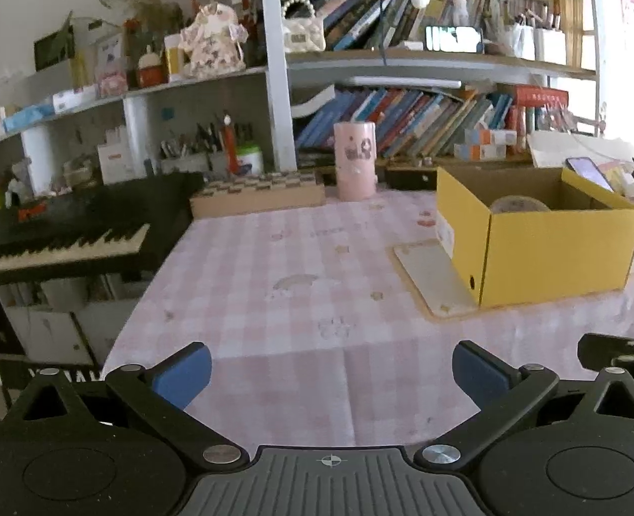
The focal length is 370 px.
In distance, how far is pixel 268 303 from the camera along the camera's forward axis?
47.5 cm

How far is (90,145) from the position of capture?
111.8 cm

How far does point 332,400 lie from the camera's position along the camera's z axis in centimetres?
41.9

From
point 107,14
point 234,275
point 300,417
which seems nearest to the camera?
point 300,417

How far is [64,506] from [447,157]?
3.554 ft

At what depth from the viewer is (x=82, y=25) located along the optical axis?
917 millimetres

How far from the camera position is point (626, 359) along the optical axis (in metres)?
0.106

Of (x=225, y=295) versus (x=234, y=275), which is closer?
(x=225, y=295)

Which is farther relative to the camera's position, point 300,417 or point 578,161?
point 578,161

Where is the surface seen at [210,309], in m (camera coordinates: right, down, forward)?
(-0.139, 0.066, 0.471)

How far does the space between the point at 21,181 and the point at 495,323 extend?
4.492ft

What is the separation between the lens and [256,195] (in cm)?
78.0

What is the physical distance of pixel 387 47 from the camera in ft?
2.841

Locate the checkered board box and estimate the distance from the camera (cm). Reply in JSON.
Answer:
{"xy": [257, 197], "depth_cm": 78.1}

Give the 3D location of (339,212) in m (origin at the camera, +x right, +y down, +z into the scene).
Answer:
(0.045, -0.091, 0.752)

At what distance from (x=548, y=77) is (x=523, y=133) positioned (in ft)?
1.165

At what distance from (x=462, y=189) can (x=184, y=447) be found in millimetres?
466

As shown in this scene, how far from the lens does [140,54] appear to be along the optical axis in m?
0.855
